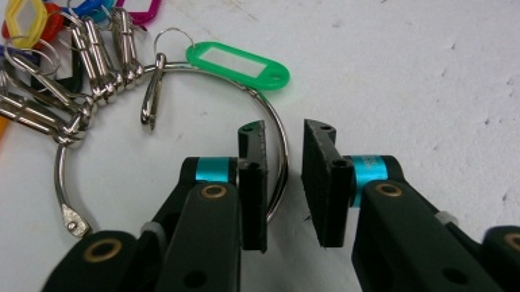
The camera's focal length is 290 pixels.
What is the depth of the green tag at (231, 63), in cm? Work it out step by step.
Real size: about 4.7 cm
Edges: (188, 49), (287, 82)
Apparent size = sqrt((287 - 188)^2 + (82 - 49)^2) = 104 px
Depth = focal length * real size / apparent size = 290 * 4.7 / 104 = 13.1 cm
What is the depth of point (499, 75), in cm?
13.1
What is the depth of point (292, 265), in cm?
9.6
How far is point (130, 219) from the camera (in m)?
0.103
